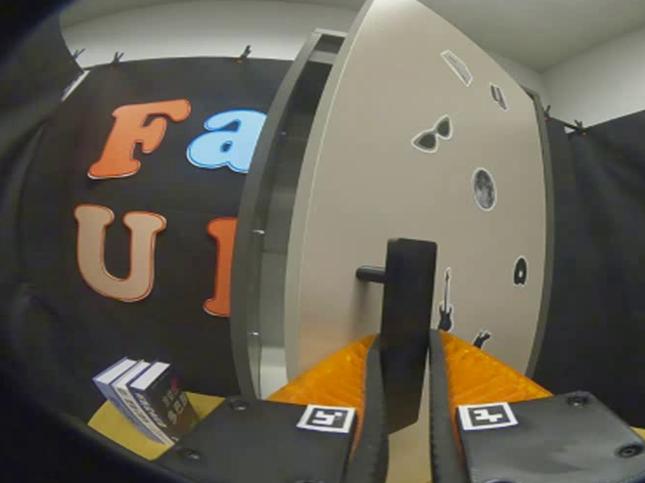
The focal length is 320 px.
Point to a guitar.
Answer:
[444,306]

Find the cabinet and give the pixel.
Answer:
(286, 185)

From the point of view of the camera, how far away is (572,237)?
3.132 feet

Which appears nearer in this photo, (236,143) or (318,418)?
(318,418)

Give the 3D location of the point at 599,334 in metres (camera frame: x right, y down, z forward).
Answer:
(1.041, 0.459, 0.857)

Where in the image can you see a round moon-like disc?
(483, 189)

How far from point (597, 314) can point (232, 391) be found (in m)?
1.329

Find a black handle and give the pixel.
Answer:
[406,320]

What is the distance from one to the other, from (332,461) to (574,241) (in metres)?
1.307

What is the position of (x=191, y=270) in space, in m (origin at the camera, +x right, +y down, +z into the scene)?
(-0.355, 0.089, 0.804)

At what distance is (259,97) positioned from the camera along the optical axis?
3.123ft

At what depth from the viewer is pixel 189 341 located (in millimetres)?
779

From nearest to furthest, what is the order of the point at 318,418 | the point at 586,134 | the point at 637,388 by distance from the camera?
the point at 318,418 → the point at 637,388 → the point at 586,134

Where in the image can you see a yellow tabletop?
[118, 433]

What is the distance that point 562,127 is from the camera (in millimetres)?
1020

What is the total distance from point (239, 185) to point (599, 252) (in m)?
1.328

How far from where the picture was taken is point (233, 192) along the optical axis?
2.817 ft

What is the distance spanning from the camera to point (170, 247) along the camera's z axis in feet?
2.652

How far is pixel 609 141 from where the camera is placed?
88.8 centimetres

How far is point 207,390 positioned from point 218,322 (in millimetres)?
240

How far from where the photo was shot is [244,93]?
0.948 metres
